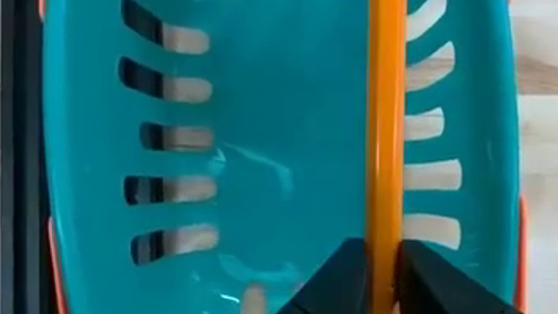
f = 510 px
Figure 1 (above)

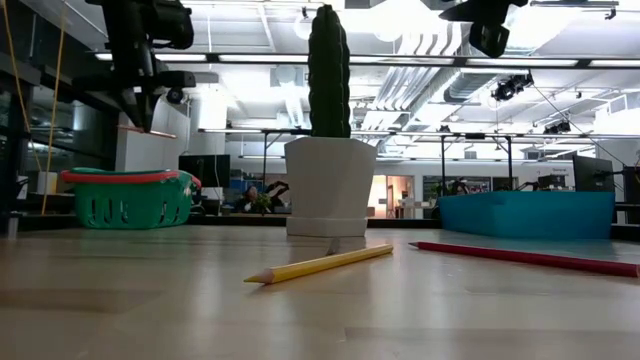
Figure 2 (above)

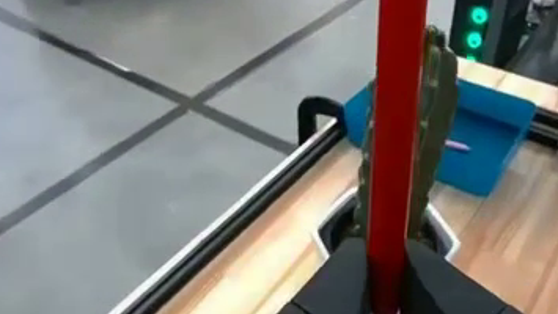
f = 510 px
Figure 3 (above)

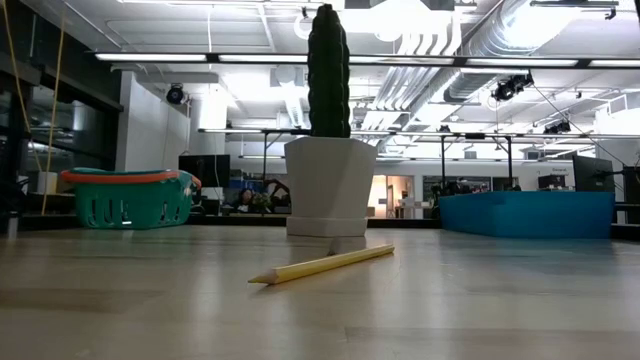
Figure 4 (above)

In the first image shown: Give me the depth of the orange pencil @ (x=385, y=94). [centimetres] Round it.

About 9 cm.

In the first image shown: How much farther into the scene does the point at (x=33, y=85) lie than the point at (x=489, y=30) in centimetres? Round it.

About 11 cm.

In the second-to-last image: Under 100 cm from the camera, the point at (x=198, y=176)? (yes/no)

No.

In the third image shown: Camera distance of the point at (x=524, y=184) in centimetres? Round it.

About 72 cm.

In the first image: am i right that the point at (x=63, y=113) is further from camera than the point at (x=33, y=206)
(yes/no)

No.

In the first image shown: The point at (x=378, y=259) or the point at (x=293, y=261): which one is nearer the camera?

The point at (x=378, y=259).

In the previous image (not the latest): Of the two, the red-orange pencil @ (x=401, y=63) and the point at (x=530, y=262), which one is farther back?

The point at (x=530, y=262).

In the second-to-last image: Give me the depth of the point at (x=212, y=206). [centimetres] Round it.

About 201 cm.

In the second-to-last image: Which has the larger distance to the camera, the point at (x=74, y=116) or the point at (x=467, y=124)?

The point at (x=74, y=116).

